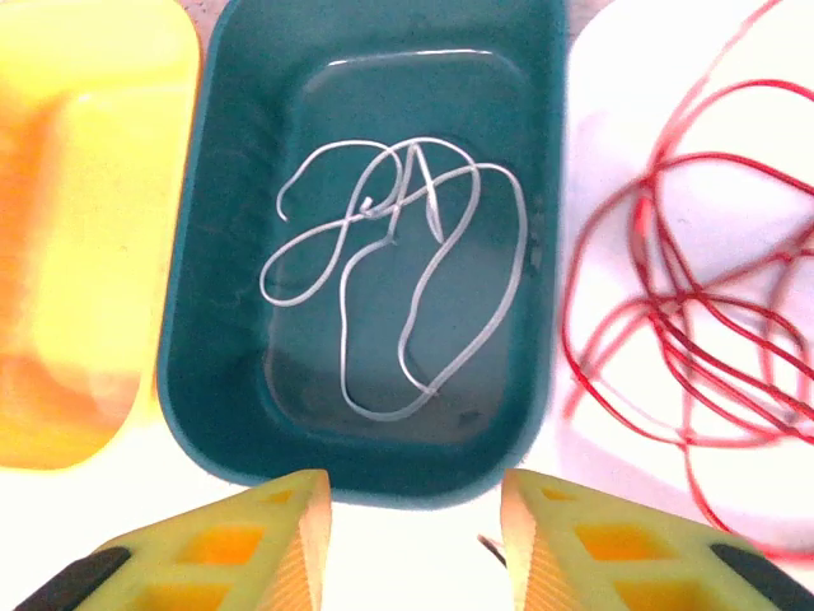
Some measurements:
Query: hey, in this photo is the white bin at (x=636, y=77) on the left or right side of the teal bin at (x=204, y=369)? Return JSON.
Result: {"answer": "right"}
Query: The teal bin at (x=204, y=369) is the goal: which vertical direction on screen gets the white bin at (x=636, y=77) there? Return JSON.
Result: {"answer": "down"}
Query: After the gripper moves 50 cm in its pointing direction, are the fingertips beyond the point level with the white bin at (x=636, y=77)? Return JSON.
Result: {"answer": true}
